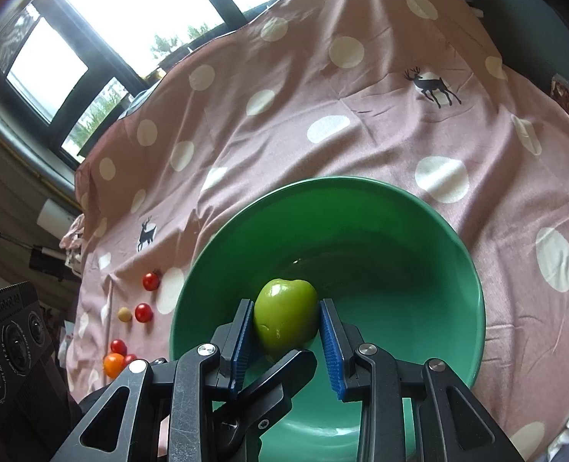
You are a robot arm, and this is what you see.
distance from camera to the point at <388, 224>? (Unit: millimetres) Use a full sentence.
The z-distance from the camera to the point at <388, 224> is 163 mm.
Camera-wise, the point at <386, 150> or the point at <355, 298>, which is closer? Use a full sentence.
Between the point at <355, 298> and the point at <386, 150>, the nearer to the camera turns out to be the point at <355, 298>.
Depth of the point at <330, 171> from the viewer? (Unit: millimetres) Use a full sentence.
In camera coordinates, the point at <330, 171> has a depth of 273 mm.
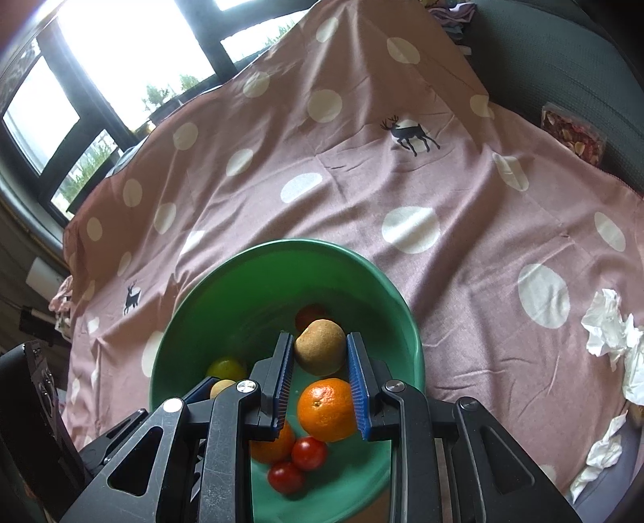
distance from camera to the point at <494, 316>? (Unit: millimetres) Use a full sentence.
The z-distance from the camera to the point at <494, 316> is 171 mm.
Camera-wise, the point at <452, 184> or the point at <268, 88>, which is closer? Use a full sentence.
Between the point at <268, 88> and the point at <452, 184>, the nearer to the camera turns out to be the point at <452, 184>.
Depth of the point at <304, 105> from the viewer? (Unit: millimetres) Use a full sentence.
In camera coordinates, the point at <304, 105> has a depth of 389 mm.
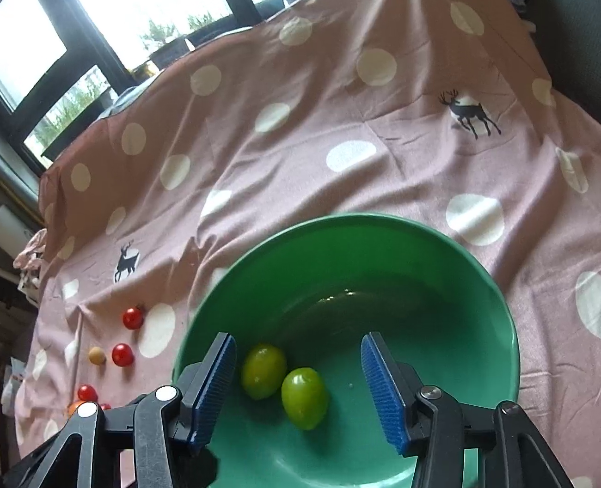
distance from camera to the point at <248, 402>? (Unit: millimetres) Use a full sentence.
The z-distance from the camera to the point at <248, 402> is 199 mm.
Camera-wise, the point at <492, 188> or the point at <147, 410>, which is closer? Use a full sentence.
Between the point at <147, 410> and the point at <492, 188>, the nearer to the camera turns out to be the point at <147, 410>.
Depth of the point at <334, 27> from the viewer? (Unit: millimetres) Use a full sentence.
In camera coordinates, the point at <334, 27> has a depth of 405 mm.
